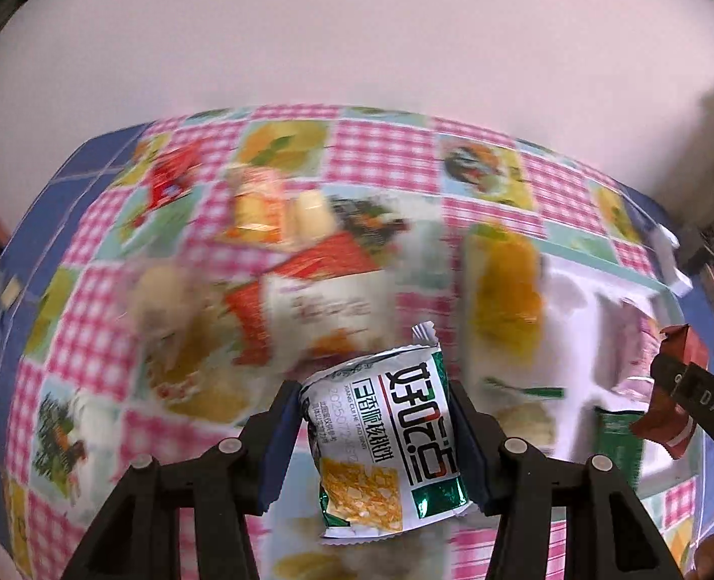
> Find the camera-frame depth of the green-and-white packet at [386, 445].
Roughly 90 mm.
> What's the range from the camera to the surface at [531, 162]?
Roughly 345 mm.
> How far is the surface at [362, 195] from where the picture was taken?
Roughly 292 mm.
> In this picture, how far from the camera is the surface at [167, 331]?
Roughly 174 mm.
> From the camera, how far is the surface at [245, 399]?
Roughly 187 mm.
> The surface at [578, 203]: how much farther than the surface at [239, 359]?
Roughly 124 mm.
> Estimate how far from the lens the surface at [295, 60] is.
Roughly 327 mm.
